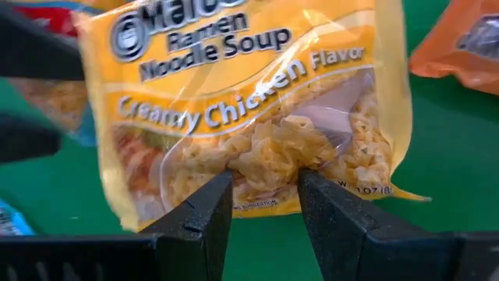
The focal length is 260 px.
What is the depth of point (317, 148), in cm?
10.2
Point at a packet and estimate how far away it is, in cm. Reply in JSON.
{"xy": [253, 87], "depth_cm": 10.3}
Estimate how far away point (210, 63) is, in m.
0.107
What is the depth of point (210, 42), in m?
0.106
